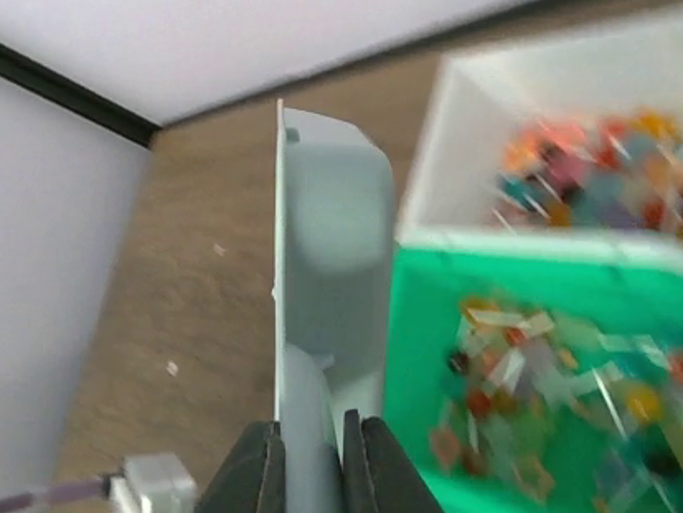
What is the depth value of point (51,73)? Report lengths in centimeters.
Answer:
It's roughly 76.5 cm from the lens.
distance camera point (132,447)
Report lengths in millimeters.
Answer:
It's roughly 625 mm from the lens.
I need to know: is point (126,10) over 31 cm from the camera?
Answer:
yes
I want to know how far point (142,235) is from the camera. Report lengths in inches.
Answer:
I'd estimate 29.8 in.
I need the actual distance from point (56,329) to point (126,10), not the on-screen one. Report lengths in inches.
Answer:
15.9 in or so.
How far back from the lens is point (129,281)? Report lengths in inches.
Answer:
Estimated at 29.2 in.
